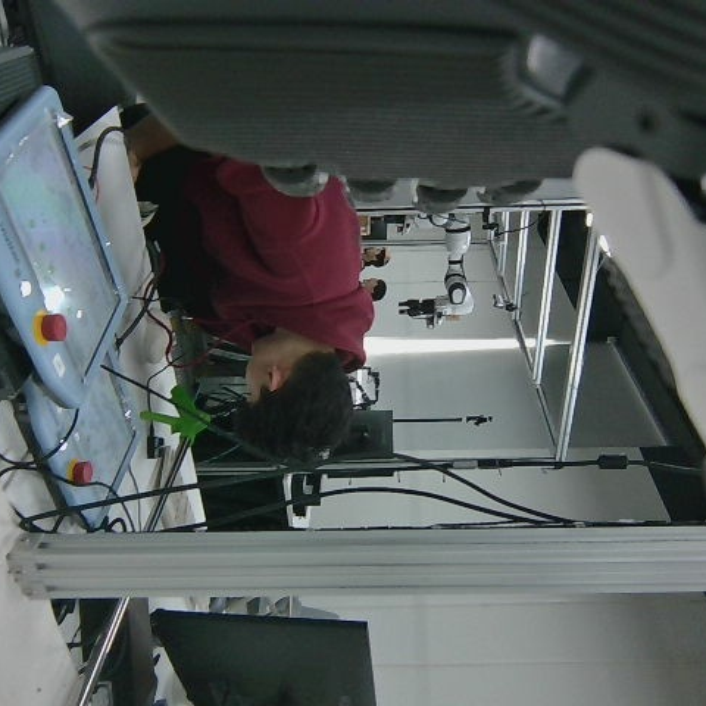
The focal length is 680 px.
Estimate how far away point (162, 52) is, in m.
0.084
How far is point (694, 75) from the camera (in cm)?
7.4
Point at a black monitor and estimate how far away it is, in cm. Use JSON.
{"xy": [252, 661], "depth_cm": 106.1}
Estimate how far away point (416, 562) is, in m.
0.649
